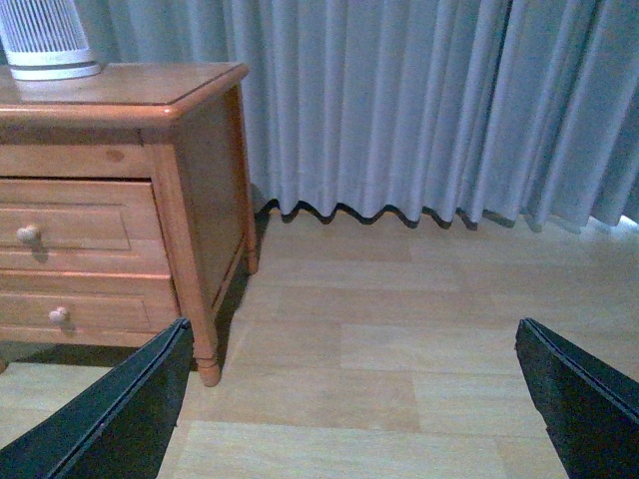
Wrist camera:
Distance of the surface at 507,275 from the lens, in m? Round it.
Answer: 1.02
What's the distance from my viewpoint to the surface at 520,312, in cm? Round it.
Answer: 90
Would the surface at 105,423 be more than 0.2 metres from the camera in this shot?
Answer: no
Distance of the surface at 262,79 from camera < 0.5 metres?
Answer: no
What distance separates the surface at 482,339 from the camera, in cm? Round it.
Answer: 83
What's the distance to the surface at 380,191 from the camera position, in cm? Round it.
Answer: 117
